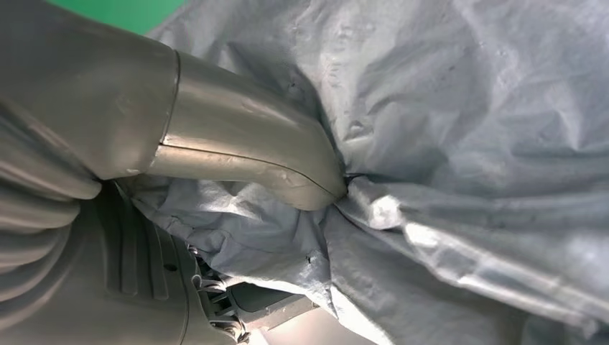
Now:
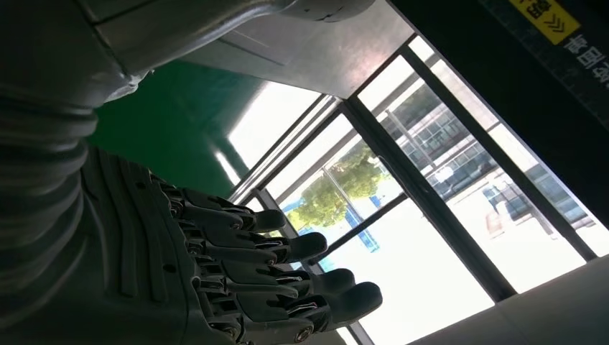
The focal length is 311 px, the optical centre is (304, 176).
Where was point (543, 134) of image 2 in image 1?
out of view
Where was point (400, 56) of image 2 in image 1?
out of view
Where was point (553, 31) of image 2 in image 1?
out of view
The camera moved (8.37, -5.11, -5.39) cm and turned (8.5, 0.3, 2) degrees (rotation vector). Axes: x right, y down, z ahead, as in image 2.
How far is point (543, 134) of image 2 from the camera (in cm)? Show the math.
Match in image 1: out of view, so can't triangulate
Depth: about 26.8 cm
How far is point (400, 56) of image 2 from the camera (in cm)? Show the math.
Match in image 1: out of view, so can't triangulate
Depth: about 253.9 cm
